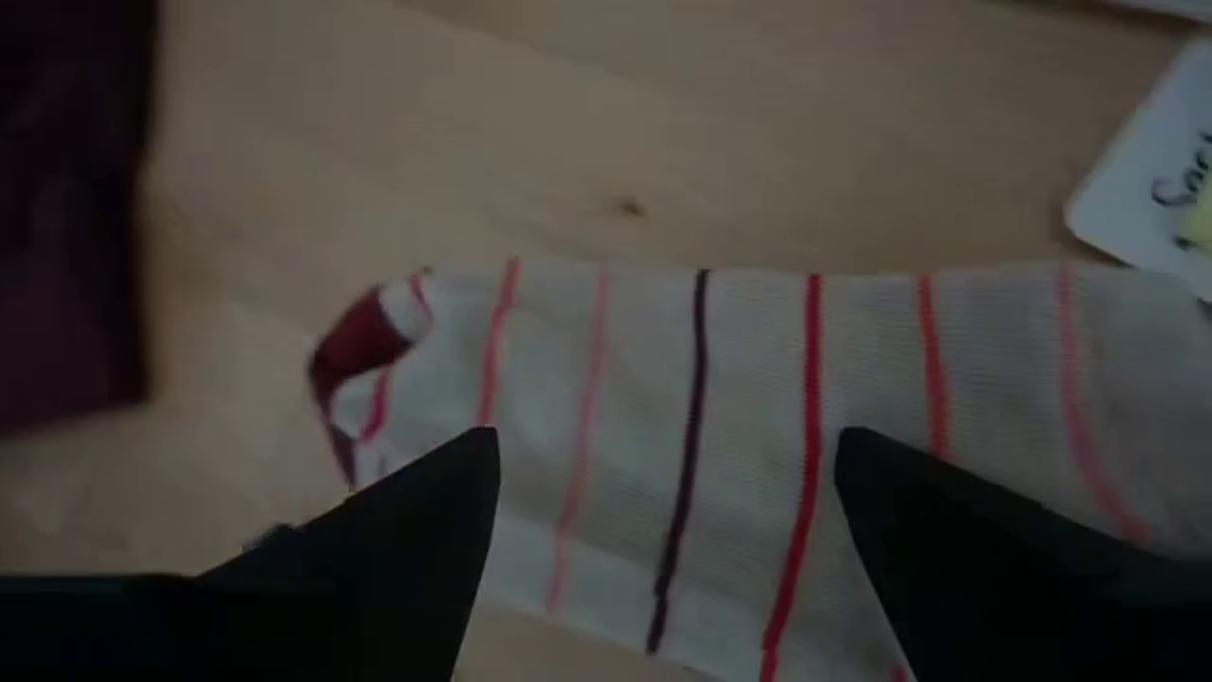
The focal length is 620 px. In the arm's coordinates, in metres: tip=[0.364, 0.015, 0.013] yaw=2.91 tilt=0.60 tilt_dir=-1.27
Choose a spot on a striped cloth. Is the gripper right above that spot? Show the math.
Striped cloth: at (671, 385)
Where the gripper would land: (687, 448)
Gap right in the picture ≈ -0.003 m
Gap up in the picture ≈ 0.012 m
Picture right, in the arm's axes = (cos(yaw), sin(yaw)) = (cos(2.91), sin(2.91)) = (-0.973, 0.230)
Picture up, in the arm's axes = (-sin(yaw), cos(yaw)) = (-0.230, -0.973)
Move = gap right × picture right + gap up × picture up = -0.003 × (-0.973, 0.230) + 0.012 × (-0.230, -0.973) = (0.000, -0.012) m
Goal = tip + move = (0.364, 0.015) + (0.000, -0.012) = (0.364, 0.003) m
Distance to move = √(0.000² + (-0.012)²) = 0.012 m
Lined up (within 0.02 m)? 0.012 < 0.02, so yes
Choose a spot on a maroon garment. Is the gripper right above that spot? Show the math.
Maroon garment: at (78, 46)
Where the gripper would land: (687, 448)
Gap right in the picture ≈ -0.167 m
Gap up in the picture ≈ 0.111 m
Picture right, in the arm's axes = (cos(yaw), sin(yaw)) = (cos(2.91), sin(2.91)) = (-0.973, 0.230)
Picture up, in the arm's axes = (-sin(yaw), cos(yaw)) = (-0.230, -0.973)
Move = gap right × picture right + gap up × picture up = -0.167 × (-0.973, 0.230) + 0.111 × (-0.230, -0.973) = (0.137, -0.146) m
Goal = tip + move = (0.364, 0.015) + (0.137, -0.146) = (0.501, -0.131) m
Distance to move = √(0.137² + (-0.146)²) = 0.200 m
Lined up (within 0.02 m)? 0.200 ≥ 0.02, so no
